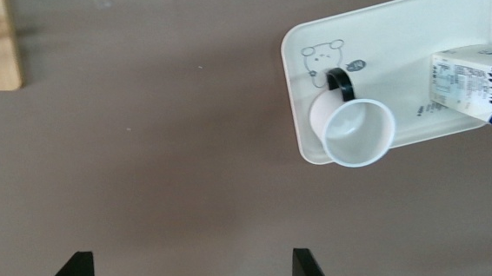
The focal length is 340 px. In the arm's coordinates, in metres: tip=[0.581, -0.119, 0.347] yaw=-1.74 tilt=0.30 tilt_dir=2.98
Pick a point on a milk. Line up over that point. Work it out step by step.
Milk: pixel (462, 82)
Where the gripper would land: (207, 83)
Offset right in the picture ≈ 0.330 m
Offset up in the picture ≈ 0.009 m
Picture right, in the arm's axes = (cos(yaw), sin(yaw)) = (cos(-1.74), sin(-1.74)) = (-0.168, -0.986)
Picture up, in the arm's axes = (-sin(yaw), cos(yaw)) = (0.986, -0.168)
Move = offset right · picture right + offset up · picture up = 0.330 · (-0.168, -0.986) + 0.009 · (0.986, -0.168) = (-0.047, -0.327) m
Target = tip + move = (0.581, -0.119) + (-0.047, -0.327) = (0.534, -0.446) m
Length of the move = √((-0.047)² + (-0.327)²) = 0.330 m
Lined up to begin with (within 0.02 m)? 0.330 ≥ 0.02, so no
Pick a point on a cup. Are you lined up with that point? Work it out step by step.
Cup: pixel (352, 127)
Where the gripper would land: (207, 83)
Offset right in the picture ≈ 0.221 m
Offset up in the picture ≈ -0.074 m
Picture right, in the arm's axes = (cos(yaw), sin(yaw)) = (cos(-1.74), sin(-1.74)) = (-0.168, -0.986)
Picture up, in the arm's axes = (-sin(yaw), cos(yaw)) = (0.986, -0.168)
Move = offset right · picture right + offset up · picture up = 0.221 · (-0.168, -0.986) + (-0.074) · (0.986, -0.168) = (-0.110, -0.205) m
Target = tip + move = (0.581, -0.119) + (-0.110, -0.205) = (0.471, -0.324) m
Length of the move = √((-0.110)² + (-0.205)²) = 0.233 m
Lined up (within 0.02 m)? 0.233 ≥ 0.02, so no
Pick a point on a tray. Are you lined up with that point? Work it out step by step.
Tray: pixel (388, 14)
Where the gripper would land: (207, 83)
Offset right in the picture ≈ 0.250 m
Offset up in the picture ≈ 0.091 m
Picture right, in the arm's axes = (cos(yaw), sin(yaw)) = (cos(-1.74), sin(-1.74)) = (-0.168, -0.986)
Picture up, in the arm's axes = (-sin(yaw), cos(yaw)) = (0.986, -0.168)
Move = offset right · picture right + offset up · picture up = 0.250 · (-0.168, -0.986) + 0.091 · (0.986, -0.168) = (0.048, -0.262) m
Target = tip + move = (0.581, -0.119) + (0.048, -0.262) = (0.629, -0.381) m
Length of the move = √(0.048² + (-0.262)²) = 0.266 m
Lined up (within 0.02 m)? 0.266 ≥ 0.02, so no
